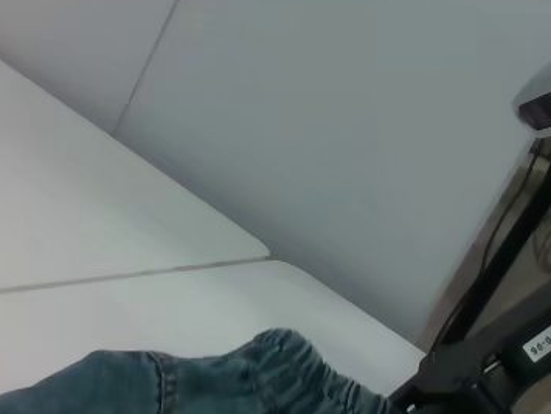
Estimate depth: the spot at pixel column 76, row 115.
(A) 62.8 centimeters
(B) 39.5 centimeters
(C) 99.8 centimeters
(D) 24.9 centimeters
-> C
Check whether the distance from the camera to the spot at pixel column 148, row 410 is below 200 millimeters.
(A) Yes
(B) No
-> B
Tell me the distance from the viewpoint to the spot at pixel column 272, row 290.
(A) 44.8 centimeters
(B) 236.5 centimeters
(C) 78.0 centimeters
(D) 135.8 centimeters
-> C
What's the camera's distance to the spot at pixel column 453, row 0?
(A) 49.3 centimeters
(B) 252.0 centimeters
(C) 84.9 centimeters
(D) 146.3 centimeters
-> C
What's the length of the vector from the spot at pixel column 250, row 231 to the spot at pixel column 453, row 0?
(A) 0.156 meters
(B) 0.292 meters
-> B
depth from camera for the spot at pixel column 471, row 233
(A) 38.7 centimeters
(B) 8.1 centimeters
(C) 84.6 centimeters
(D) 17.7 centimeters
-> C
